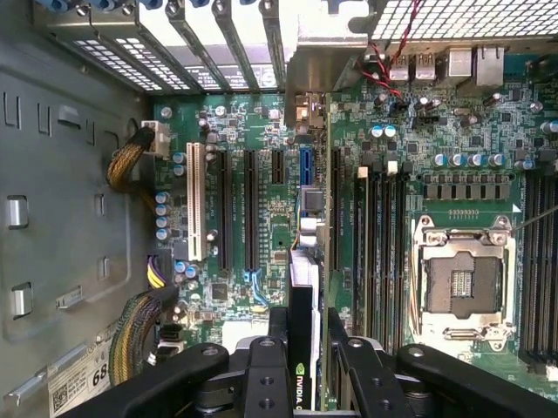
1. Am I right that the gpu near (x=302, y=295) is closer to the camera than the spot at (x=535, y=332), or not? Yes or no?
Yes
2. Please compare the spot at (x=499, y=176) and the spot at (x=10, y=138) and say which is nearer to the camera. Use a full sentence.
Looking at the spot at (x=499, y=176) and the spot at (x=10, y=138), the camera sits closer to the spot at (x=10, y=138).
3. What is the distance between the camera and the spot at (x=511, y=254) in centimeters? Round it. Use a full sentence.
In this image, the depth of the spot at (x=511, y=254) is roughly 25 centimetres.
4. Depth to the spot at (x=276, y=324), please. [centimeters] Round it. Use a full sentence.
The spot at (x=276, y=324) has a depth from the camera of 14 centimetres.
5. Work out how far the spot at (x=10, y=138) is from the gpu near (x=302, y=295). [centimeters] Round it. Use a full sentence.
The real-world distance between the spot at (x=10, y=138) and the gpu near (x=302, y=295) is approximately 14 centimetres.
